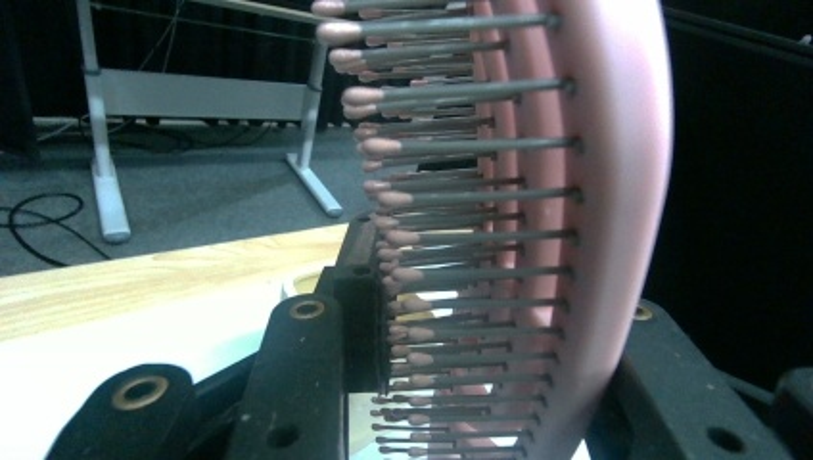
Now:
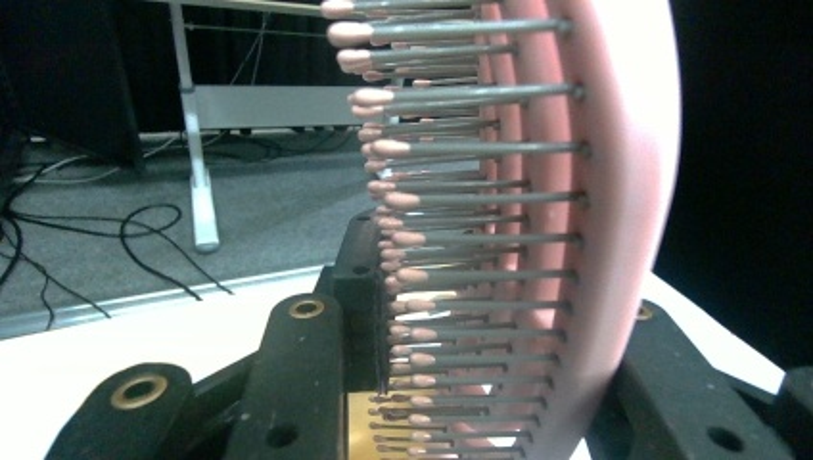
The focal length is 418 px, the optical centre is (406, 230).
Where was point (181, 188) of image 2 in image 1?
[80, 177]
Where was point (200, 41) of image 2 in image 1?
[107, 22]
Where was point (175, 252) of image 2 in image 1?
[78, 242]
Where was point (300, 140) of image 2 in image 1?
[212, 133]
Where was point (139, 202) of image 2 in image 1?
[29, 190]
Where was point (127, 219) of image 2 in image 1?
[16, 208]
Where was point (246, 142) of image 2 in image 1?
[153, 132]
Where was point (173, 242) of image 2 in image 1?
[76, 232]
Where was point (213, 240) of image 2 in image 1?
[124, 231]
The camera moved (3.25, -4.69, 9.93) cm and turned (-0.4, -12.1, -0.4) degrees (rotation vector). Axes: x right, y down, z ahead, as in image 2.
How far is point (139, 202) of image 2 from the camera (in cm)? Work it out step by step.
Match in image 1: (29, 190)
Lens distortion: small
Without the rotation = (29, 190) rotated by (0.4, 12.1, 0.4) degrees = (165, 191)
Parallax in x = 165 - 139 = 26 px
Pixels from centre = 165 - 406 = -241 px
Depth = (focal length * move right - pixels from centre * move ahead) / parallax = (418 * 3.25 - (-241) * 9.93) / 26 = (1358.5 - (-2393.13)) / 26 = 3751.63 / 26 = 144.3 cm
